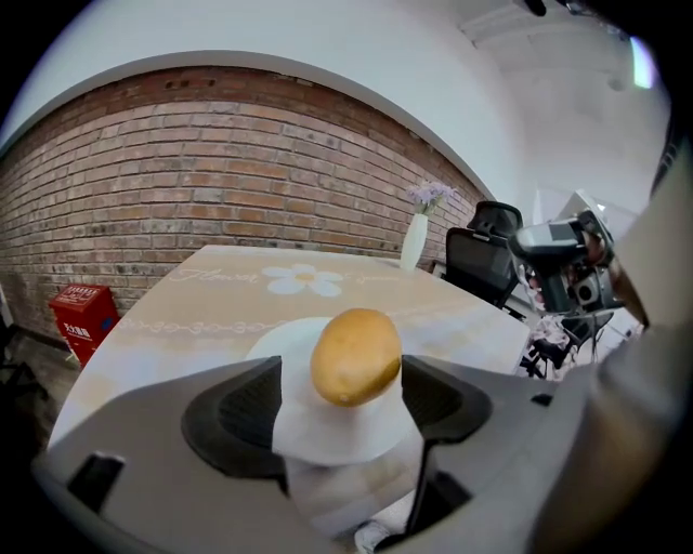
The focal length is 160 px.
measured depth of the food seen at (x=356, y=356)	7.9 centimetres
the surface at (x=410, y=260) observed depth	58.8 centimetres
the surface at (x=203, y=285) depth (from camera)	22.9 centimetres
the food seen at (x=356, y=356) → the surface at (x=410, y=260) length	57.0 centimetres
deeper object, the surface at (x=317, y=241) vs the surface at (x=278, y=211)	the surface at (x=317, y=241)
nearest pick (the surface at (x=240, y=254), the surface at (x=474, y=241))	the surface at (x=240, y=254)
